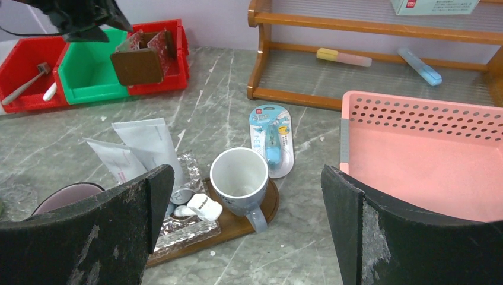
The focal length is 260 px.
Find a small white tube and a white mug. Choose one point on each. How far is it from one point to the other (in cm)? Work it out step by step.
Small white tube: pixel (145, 136), depth ~ 25.1 cm
White mug: pixel (239, 169), depth ~ 34.0 cm
Gap in the image plane ~ 9.6 cm
Depth gap = 34.0 - 25.1 = 8.9 cm
Straight-line distance = sqrt(gap in the image plane**2 + depth gap**2) = sqrt(9.6**2 + 8.9**2) = 13.1 cm
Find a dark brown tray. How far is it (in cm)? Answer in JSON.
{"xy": [236, 228], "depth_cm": 35.6}
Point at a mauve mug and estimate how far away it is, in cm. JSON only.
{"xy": [78, 191], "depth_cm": 30.5}
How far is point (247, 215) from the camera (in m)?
0.32
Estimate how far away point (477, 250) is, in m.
0.05
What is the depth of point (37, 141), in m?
0.49
